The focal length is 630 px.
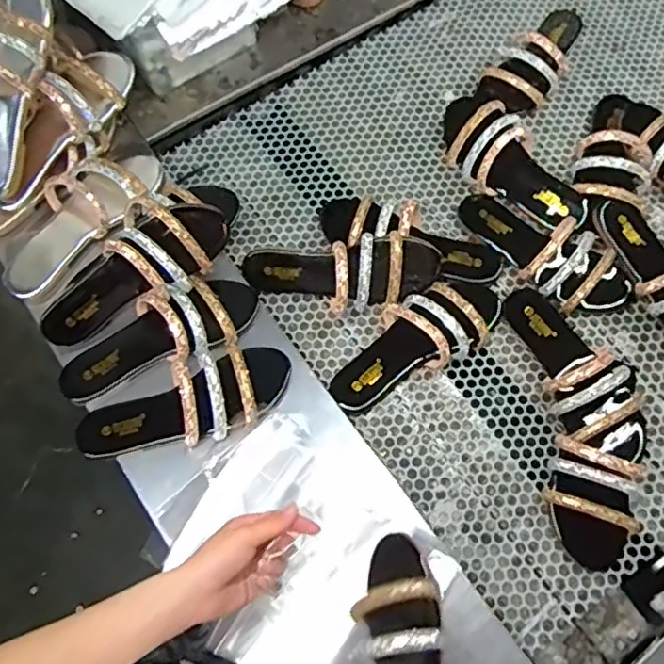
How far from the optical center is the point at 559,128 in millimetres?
906

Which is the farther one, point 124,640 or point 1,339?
point 1,339

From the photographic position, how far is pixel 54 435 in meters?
1.522

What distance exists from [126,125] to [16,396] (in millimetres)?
945

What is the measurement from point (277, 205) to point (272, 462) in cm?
36.9

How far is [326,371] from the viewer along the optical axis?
792mm

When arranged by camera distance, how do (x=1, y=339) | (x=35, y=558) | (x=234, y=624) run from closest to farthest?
(x=234, y=624) → (x=35, y=558) → (x=1, y=339)

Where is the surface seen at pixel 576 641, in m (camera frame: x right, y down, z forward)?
(0.263, 0.332, 0.674)

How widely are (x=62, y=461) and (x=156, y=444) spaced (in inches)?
35.71

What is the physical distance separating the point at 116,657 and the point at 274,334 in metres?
0.416

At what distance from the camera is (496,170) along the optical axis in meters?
0.860

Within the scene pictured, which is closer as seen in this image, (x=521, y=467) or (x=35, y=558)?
(x=521, y=467)

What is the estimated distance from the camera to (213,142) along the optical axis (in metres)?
0.917

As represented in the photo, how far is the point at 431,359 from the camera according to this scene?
0.779 meters

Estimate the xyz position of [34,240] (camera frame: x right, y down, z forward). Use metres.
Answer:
(-0.384, -0.118, 0.811)

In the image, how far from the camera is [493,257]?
838mm

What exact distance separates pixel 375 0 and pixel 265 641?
891 mm

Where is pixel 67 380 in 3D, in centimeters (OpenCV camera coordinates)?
(-31.4, 5.8, 74.6)

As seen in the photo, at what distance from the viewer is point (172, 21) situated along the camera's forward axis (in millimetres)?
786

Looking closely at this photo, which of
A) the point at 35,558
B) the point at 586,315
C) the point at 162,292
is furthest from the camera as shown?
the point at 35,558

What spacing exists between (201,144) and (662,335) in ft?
2.237

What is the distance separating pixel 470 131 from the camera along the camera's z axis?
852 millimetres
